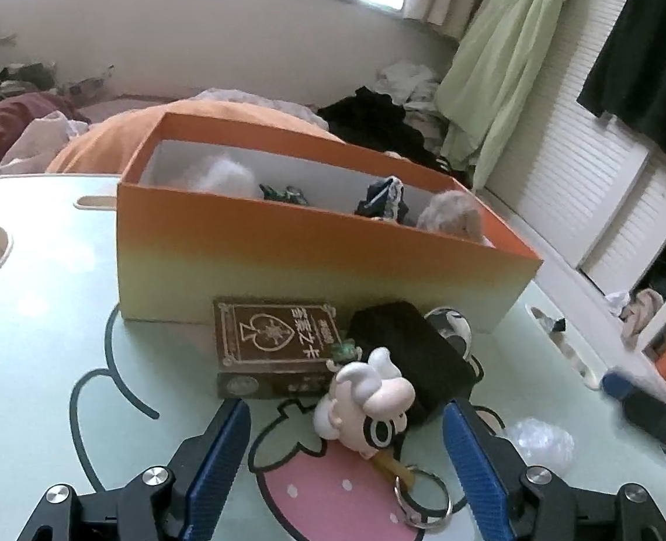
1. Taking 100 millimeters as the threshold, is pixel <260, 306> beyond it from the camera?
Yes
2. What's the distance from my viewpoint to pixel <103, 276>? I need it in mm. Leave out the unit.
163
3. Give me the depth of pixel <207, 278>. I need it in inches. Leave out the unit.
6
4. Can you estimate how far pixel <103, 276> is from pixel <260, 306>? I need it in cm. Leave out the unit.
9
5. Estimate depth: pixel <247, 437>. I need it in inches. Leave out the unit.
4
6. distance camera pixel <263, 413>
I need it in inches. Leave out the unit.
5
